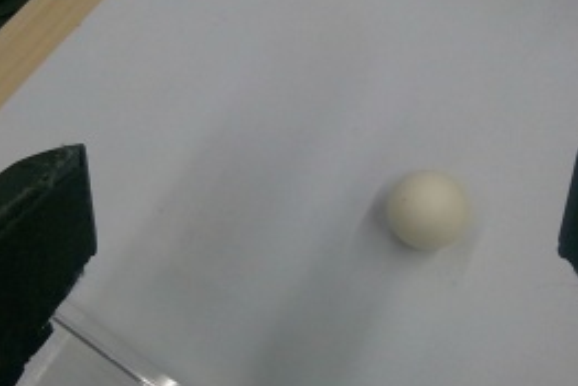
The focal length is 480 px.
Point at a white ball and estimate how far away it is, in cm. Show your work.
Position in the image: (426, 206)
Endpoints: (387, 210), (468, 210)
Size in pixels = 468 - 387 = 81 px
True size ≈ 4.1 cm
Distance = focal length · true size / size in pixels = 480 · 4.1 / 81 = 24.3 cm
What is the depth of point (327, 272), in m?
0.26
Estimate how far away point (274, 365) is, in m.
0.24
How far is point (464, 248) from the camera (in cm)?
25.6
